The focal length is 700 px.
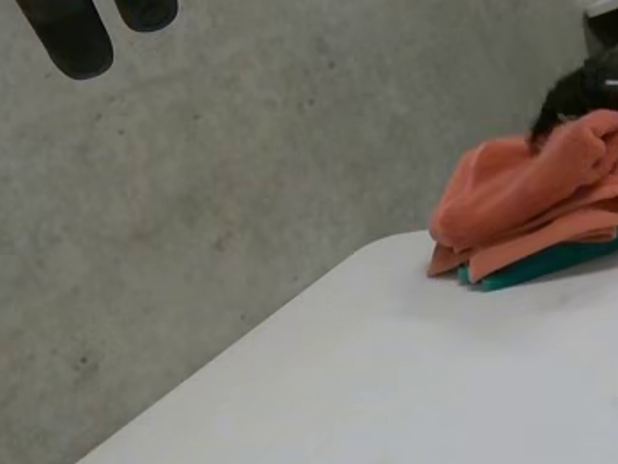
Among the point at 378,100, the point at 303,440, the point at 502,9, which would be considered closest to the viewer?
the point at 303,440

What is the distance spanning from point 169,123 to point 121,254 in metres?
0.16

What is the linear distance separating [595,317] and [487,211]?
157 mm

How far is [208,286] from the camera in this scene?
78.5cm

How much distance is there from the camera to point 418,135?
109.3 cm

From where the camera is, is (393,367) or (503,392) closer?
(503,392)

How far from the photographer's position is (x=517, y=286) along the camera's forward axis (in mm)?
601

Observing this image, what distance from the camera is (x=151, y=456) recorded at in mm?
596

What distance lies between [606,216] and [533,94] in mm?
903

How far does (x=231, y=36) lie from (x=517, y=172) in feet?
1.34

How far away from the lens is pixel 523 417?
415 millimetres

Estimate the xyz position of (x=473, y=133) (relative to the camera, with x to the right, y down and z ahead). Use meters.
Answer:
(0.290, -0.173, 1.206)

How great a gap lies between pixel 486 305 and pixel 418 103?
0.58 meters

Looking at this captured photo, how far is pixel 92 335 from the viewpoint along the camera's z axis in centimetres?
68.8

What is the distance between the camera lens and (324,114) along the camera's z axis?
95.0 cm

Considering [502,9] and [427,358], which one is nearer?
[427,358]

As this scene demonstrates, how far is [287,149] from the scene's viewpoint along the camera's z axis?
0.90 meters

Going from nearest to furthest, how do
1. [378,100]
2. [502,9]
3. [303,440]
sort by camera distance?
[303,440], [378,100], [502,9]

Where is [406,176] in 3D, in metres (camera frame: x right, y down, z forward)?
(0.150, -0.085, 1.059)

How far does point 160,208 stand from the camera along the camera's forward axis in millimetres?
757

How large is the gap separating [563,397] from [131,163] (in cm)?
50.0

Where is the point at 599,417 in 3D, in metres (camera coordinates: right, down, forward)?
(0.165, 0.105, 0.384)

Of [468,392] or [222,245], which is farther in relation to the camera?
[222,245]
